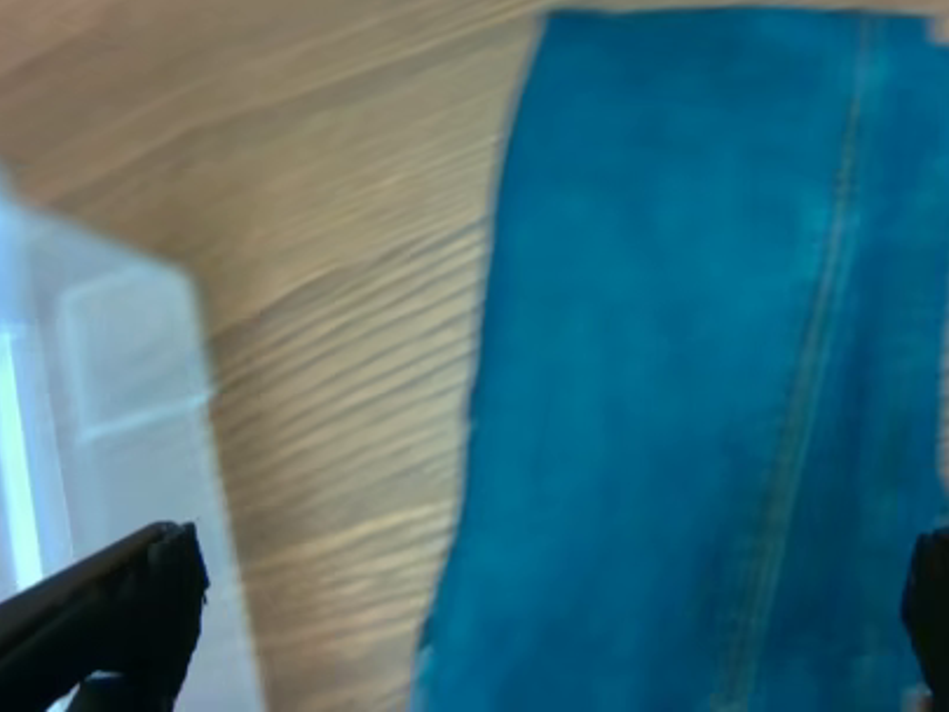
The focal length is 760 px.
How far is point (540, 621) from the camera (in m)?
0.28
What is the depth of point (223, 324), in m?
0.38
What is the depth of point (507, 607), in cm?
28.2
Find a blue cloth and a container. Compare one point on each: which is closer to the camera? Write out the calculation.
Blue cloth: pixel (704, 500), depth ≈ 28.4 cm
Container: pixel (10, 375), depth ≈ 24.3 cm
Compare the depths: 24.3 < 28.4
Closer: container
